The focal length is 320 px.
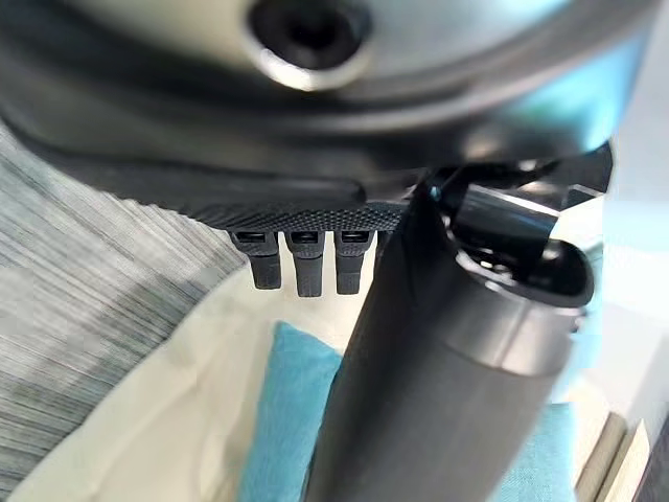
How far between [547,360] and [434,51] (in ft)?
0.19

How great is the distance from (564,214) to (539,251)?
0.04 m

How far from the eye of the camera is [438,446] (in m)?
0.07

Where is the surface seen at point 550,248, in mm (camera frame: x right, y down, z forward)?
(42, -3, 67)

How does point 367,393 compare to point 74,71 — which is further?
point 367,393

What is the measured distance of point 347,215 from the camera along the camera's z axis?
8.9cm

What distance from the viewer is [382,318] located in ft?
0.25

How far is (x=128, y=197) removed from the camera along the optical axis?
0.227 ft

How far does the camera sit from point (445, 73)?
49mm

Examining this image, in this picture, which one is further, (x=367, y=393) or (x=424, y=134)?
(x=367, y=393)

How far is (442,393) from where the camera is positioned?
6.6cm

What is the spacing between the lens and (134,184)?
6.5cm

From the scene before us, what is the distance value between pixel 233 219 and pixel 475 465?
86 mm

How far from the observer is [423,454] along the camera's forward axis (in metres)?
0.07

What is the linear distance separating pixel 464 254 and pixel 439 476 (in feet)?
0.17

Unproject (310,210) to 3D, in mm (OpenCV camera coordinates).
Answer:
(-10, -14, 86)

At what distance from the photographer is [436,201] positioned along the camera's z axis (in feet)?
0.22

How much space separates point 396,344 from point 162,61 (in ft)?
0.21

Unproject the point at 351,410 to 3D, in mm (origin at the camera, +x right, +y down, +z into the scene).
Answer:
(1, 38, 83)
